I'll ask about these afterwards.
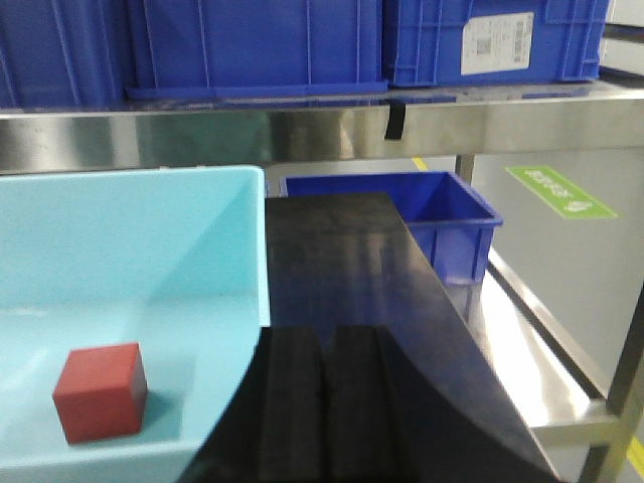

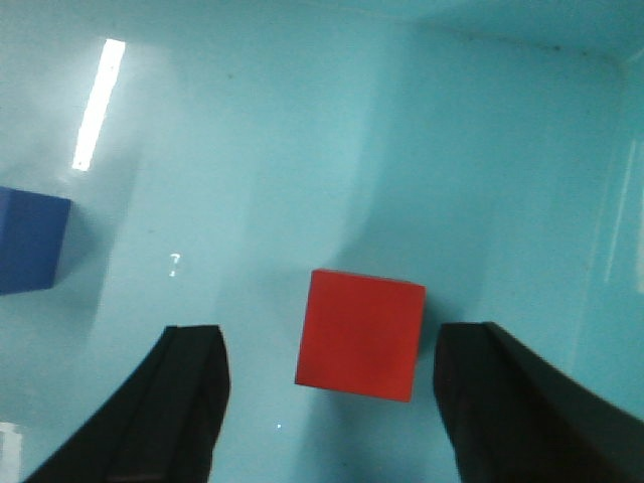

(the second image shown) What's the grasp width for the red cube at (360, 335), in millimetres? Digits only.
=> 37
